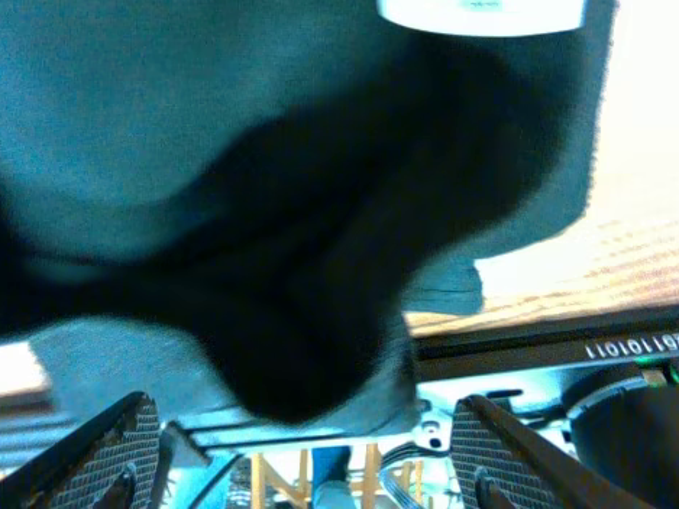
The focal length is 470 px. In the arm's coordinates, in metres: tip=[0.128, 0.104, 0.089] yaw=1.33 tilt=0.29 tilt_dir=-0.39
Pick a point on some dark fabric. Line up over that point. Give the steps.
Dark fabric: at (339, 175)
Going straight down, the gripper lands at: (316, 179)
Gap right in the image ≈ 0.008 m
Gap up in the image ≈ 0.002 m
Image right, in the arm's axes = (cos(yaw), sin(yaw)) = (cos(1.33), sin(1.33)) = (0.238, 0.971)
Image up, in the arm's axes = (-sin(yaw), cos(yaw)) = (-0.971, 0.238)
Move = gap right × image right + gap up × image up = 0.008 × (0.238, 0.971) + 0.002 × (-0.971, 0.238) = (0.000, 0.008) m
New position = tip + move = (0.128, 0.104) + (0.000, 0.008) = (0.128, 0.112) m
Distance to move = √(0.000² + 0.008²) = 0.008 m
Already lined up (within 0.02 m)? 0.008 < 0.02, so yes
